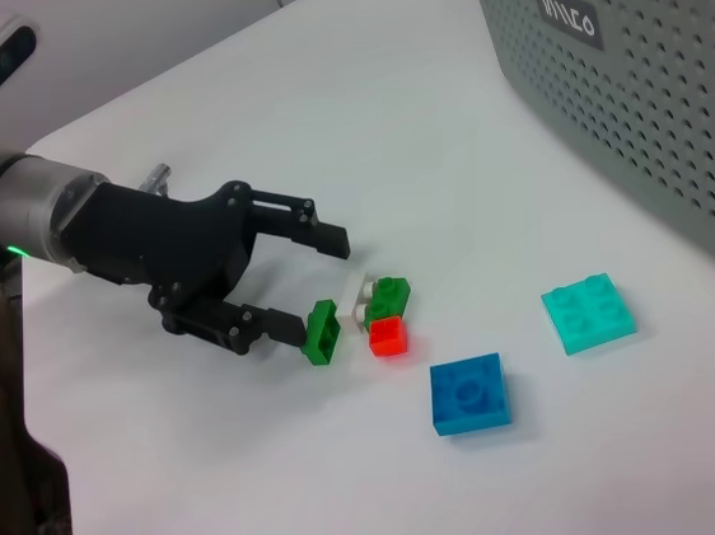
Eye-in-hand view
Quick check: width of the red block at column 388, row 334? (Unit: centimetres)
approximately 1.8 centimetres
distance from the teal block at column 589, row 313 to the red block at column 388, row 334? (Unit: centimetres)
approximately 9.6 centimetres
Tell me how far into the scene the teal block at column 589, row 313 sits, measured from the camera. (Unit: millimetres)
approximately 346 millimetres
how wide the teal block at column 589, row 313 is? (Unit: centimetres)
approximately 3.2 centimetres
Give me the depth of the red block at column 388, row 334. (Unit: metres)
approximately 0.379 metres
